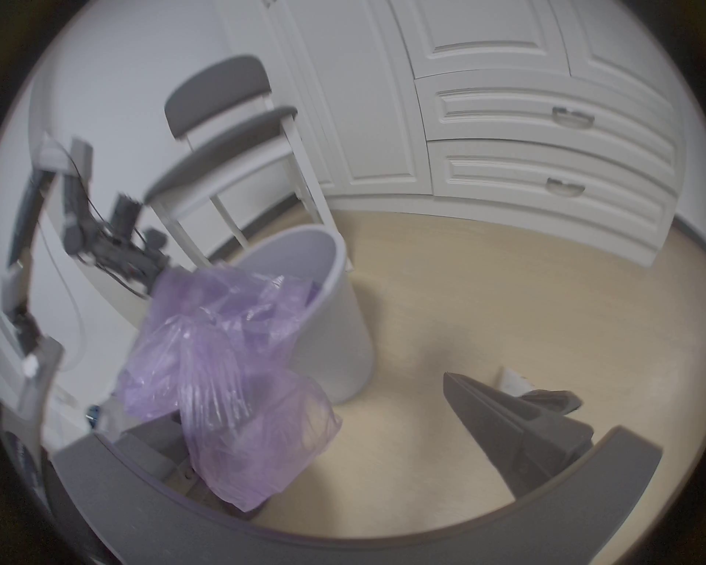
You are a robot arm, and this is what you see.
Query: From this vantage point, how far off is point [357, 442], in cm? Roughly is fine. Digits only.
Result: 25
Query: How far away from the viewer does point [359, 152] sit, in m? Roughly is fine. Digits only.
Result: 0.62
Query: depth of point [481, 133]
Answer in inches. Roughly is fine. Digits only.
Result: 14
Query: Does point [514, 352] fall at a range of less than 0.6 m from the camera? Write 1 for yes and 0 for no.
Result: 1
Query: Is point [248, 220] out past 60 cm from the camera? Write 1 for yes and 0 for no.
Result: 1
